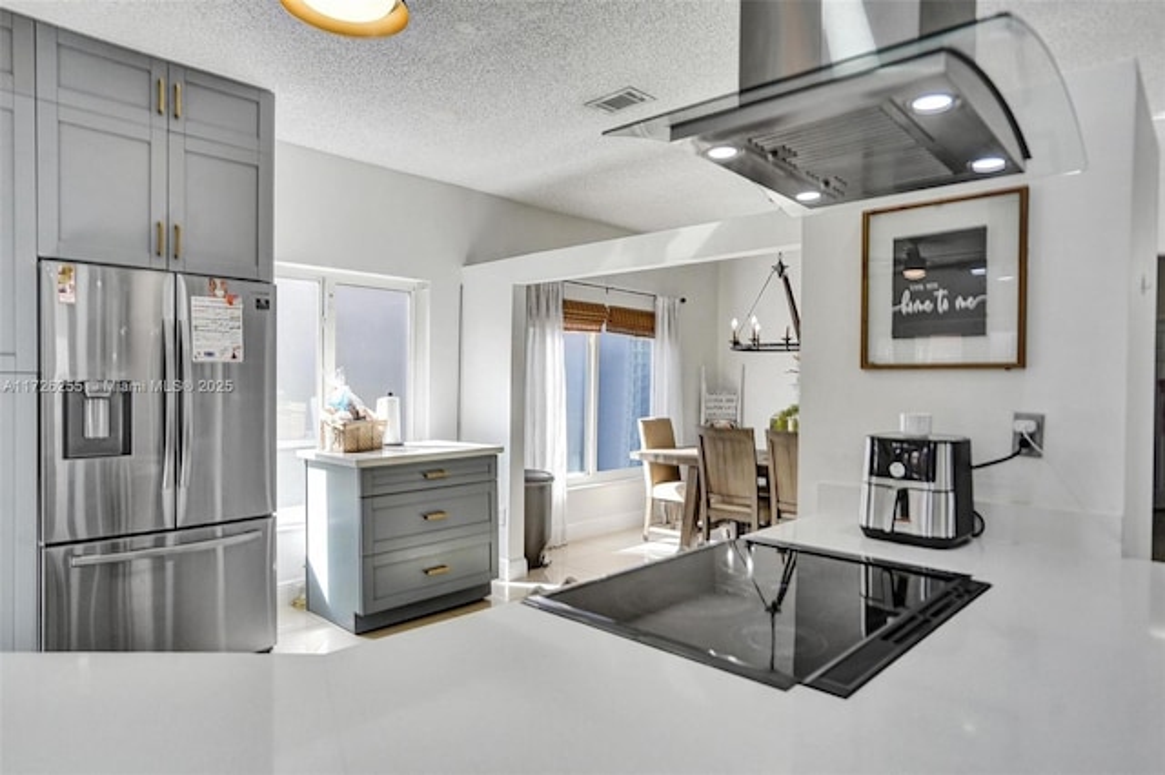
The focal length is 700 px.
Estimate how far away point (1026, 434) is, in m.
1.832
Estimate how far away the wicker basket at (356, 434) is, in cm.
358.6
